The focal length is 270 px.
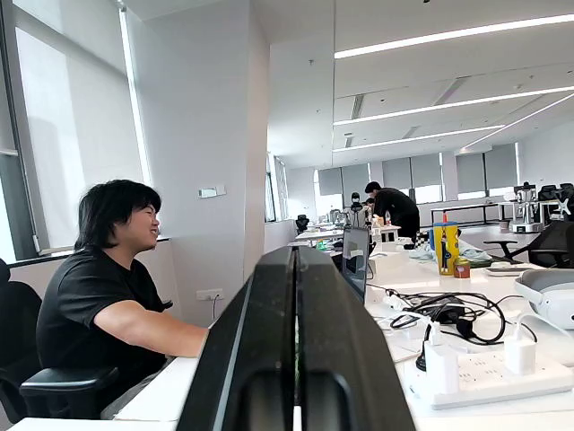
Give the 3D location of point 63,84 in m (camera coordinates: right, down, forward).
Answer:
(-1.482, -0.973, 1.739)

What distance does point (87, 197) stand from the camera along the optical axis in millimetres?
817

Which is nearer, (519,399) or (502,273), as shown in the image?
(519,399)

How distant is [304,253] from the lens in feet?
0.270

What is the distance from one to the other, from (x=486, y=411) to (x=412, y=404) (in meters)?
0.095

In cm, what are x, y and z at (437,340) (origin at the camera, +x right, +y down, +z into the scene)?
(21.2, 15.4, 40.0)

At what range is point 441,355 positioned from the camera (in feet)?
1.264

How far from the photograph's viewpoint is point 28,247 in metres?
1.480

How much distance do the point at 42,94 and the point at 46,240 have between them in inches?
34.47

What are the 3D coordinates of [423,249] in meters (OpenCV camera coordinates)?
(0.700, 0.072, 1.453)

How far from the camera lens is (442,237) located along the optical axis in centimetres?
103.2

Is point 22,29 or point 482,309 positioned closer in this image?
point 482,309

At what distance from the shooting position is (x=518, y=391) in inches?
14.98

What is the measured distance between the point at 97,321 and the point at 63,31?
2.153m

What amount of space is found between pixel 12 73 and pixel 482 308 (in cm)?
242.2

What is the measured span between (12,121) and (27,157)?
19.5 centimetres

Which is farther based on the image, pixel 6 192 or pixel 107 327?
pixel 6 192

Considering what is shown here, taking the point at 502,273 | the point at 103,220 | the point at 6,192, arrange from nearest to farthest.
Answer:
the point at 103,220 < the point at 502,273 < the point at 6,192

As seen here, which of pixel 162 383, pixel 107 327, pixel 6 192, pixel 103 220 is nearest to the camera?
pixel 162 383

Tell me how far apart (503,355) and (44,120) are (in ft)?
7.709

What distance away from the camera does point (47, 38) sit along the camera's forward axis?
5.374 ft

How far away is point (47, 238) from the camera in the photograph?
1.585 metres

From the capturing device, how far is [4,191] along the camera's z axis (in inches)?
54.98
